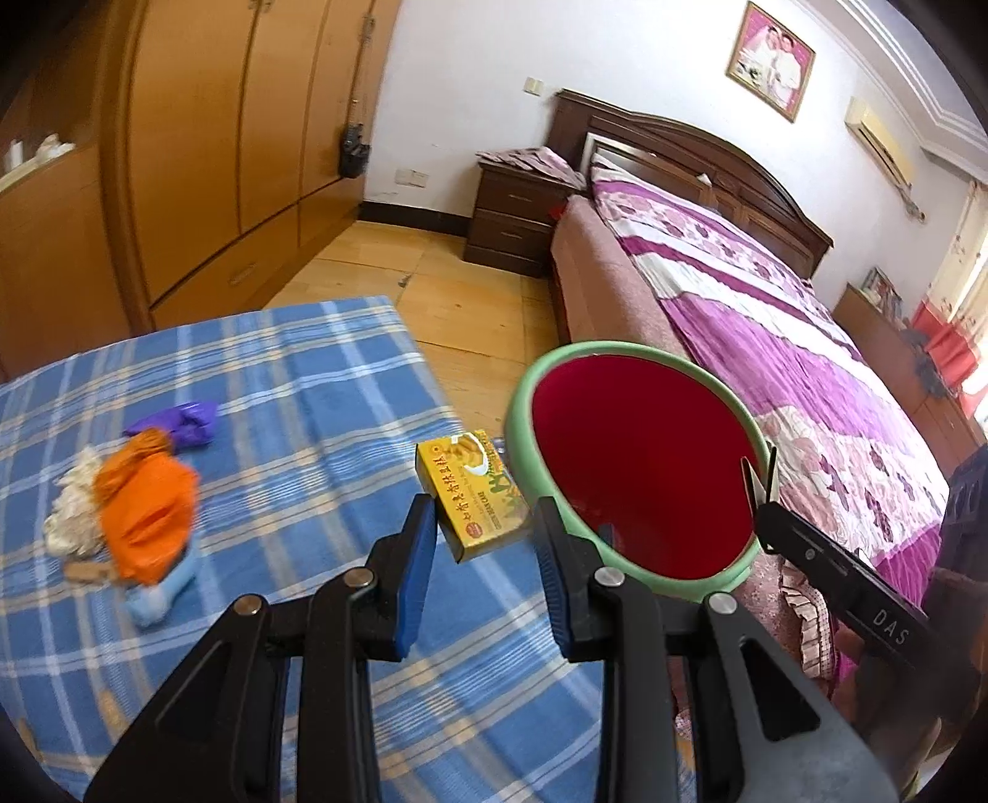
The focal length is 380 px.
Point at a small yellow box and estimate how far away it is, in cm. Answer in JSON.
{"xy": [473, 495], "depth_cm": 12.0}
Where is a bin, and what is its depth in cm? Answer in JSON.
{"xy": [525, 433], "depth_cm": 24.5}
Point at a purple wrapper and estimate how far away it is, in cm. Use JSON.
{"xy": [180, 420], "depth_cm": 18.7}
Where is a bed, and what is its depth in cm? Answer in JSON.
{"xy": [772, 309], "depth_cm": 106.4}
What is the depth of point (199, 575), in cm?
15.0
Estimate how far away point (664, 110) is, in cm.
137.7
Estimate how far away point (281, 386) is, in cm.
26.0
